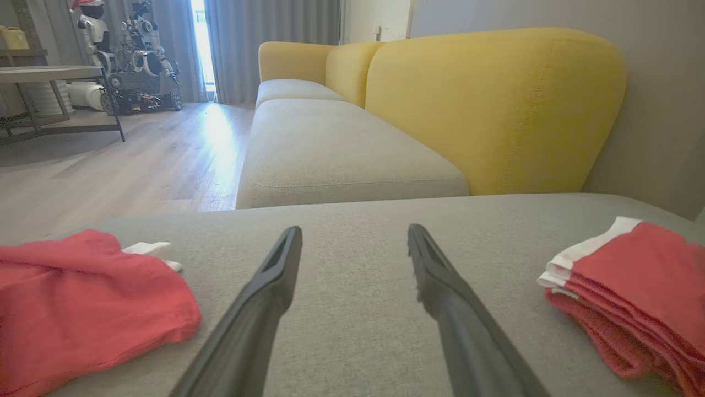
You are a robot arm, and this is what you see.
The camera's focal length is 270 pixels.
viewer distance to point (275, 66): 2.56m
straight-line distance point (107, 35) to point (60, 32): 0.48m
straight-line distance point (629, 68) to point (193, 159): 1.88m
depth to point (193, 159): 1.58m
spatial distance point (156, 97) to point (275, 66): 1.24m
